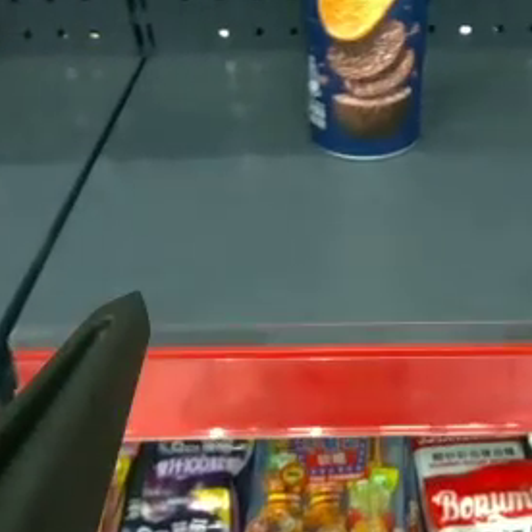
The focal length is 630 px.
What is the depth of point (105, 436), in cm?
10.3
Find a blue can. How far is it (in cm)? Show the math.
Position in the image: (365, 76)
Endpoints: (309, 74), (421, 74)
Size in pixels = 421 - 309 = 112 px
Physical size: about 5.9 cm
Distance = focal length * physical size / size in pixels = 630 * 5.9 / 112 = 33.2 cm
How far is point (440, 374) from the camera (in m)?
0.253
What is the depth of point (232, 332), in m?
0.256
